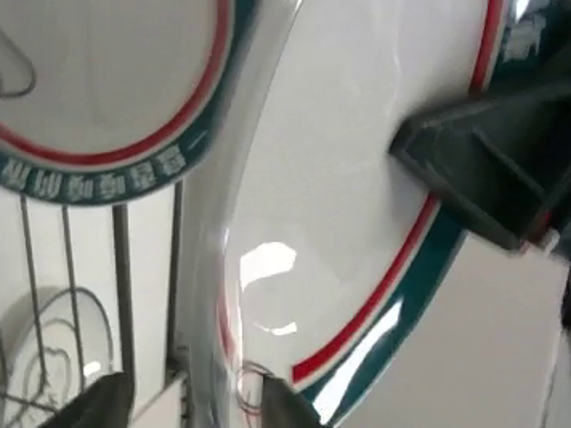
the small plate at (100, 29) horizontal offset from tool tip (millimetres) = left: 43
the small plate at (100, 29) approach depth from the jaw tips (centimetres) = 18.9
